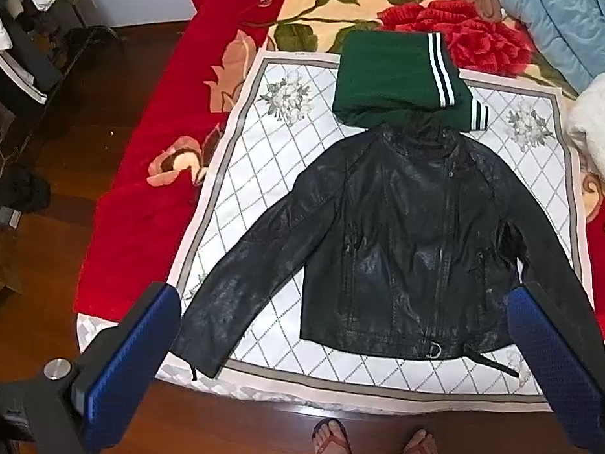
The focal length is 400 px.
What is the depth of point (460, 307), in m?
0.65
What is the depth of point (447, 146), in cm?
81.7
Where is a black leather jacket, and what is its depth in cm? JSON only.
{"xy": [409, 232], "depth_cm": 74.0}
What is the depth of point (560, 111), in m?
0.90
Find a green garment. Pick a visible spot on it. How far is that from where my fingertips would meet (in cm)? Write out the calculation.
Where the fingertips would meet: at (337, 271), depth ≈ 13.1 cm
Green garment: at (395, 77), depth ≈ 85.5 cm
Forward = object depth - fingertip depth = 85.5 - 13.1 = 72.4 cm
Right of the fingertips ≈ 12.7 cm
Down from the fingertips ≈ -23.6 cm
Straight-line distance = sqrt(forward^2 + right^2 + down^2) = sqrt(72.4^2 + 12.7^2 + (-23.6)^2) = 77.2 cm
